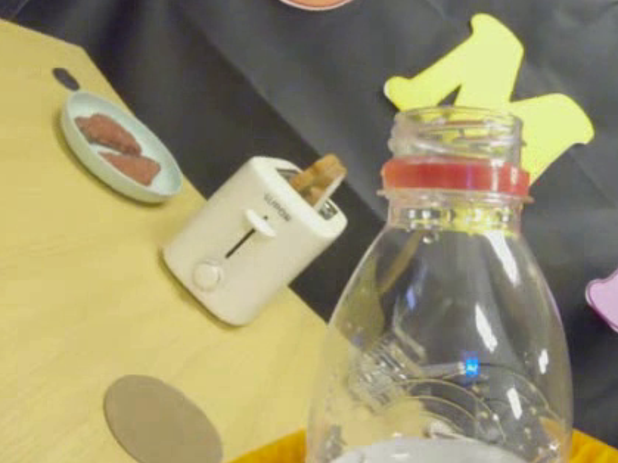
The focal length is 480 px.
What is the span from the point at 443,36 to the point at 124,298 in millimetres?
729

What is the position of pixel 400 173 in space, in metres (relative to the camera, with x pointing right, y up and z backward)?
(0.018, 0.014, -0.097)

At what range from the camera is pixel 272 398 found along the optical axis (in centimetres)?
44.3

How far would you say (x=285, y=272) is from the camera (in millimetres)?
497

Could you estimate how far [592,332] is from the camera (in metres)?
0.818

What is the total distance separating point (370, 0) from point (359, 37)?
0.302ft

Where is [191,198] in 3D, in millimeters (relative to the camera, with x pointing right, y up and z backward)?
(-193, 61, -769)

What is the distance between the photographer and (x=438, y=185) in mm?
92

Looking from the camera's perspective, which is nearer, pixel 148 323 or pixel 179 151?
pixel 148 323

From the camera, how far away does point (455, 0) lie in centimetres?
79.0

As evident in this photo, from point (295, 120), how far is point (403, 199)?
0.744m

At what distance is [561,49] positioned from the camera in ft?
2.592

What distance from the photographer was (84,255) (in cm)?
42.2

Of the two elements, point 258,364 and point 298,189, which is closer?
point 258,364

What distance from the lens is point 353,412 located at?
93 mm

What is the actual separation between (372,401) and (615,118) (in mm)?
964

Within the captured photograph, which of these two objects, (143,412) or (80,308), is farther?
(80,308)
